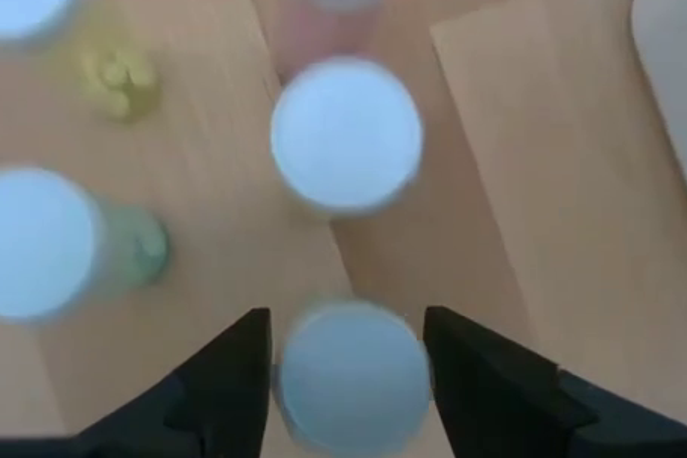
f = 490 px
<question>Which way in the image, up or down, should the robot move the small bottle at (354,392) to put it at the white cap at (346,123)?</question>
<answer>up</answer>
<question>With the gripper camera view in mind, would the white cap at (346,123) be narrower than 0.5 in? Answer yes or no.</question>
<answer>no</answer>
